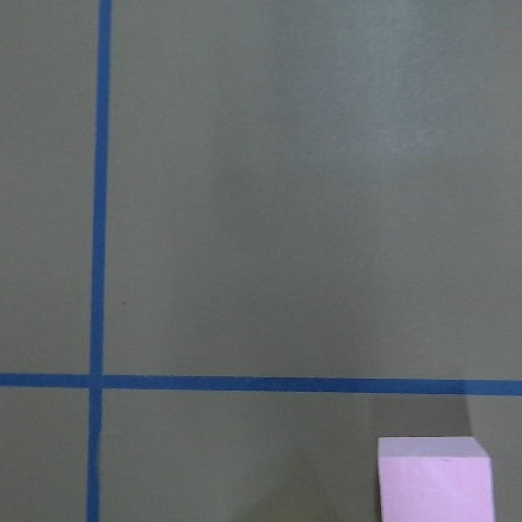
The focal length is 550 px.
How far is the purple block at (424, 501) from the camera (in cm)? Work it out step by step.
Physical size ≈ 6.2 cm
Endpoints: (381, 501), (492, 501)
Size in the image = 492 - 381 = 111 px
Distance = focal length * physical size / size in the image = 550 * 6.2 / 111 = 30.7 cm
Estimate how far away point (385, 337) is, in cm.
38.0
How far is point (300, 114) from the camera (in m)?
0.396
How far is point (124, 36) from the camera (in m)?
0.413
